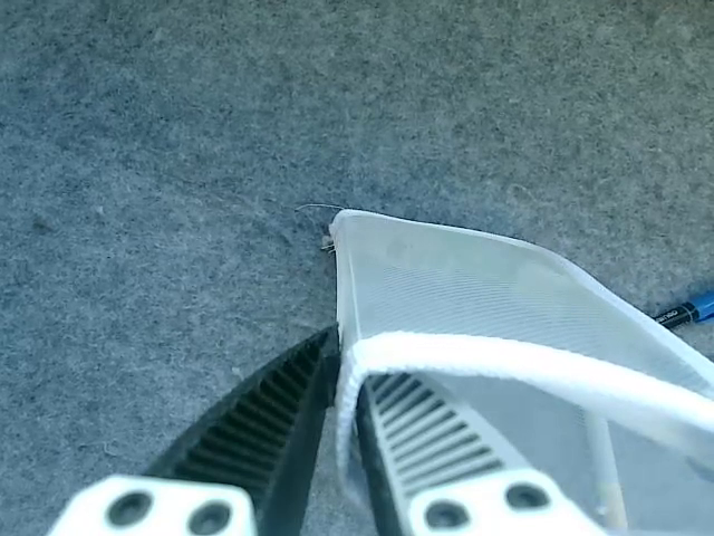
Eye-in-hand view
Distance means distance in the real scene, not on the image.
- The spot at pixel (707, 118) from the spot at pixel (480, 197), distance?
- around 15.6 cm
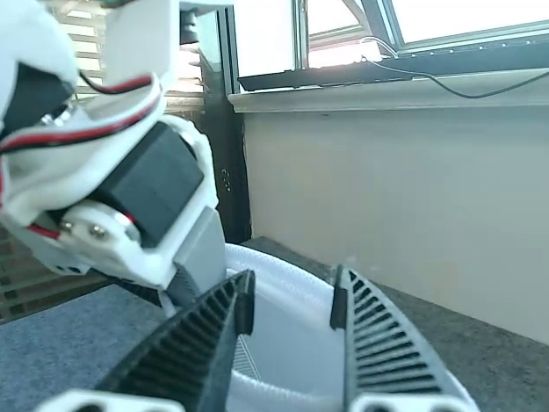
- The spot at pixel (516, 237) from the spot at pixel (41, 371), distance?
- around 53.4 cm
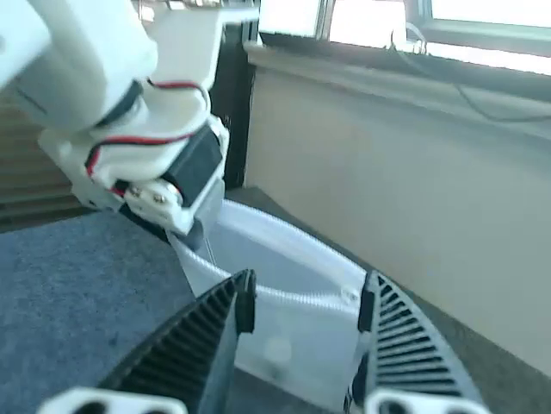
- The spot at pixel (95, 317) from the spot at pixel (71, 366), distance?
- around 6.4 cm
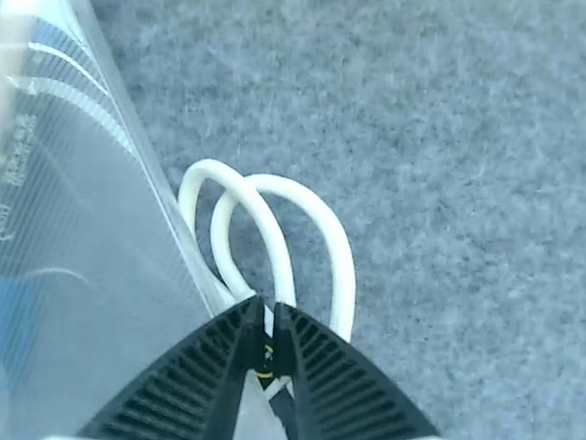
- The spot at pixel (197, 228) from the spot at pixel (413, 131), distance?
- around 8.0 cm
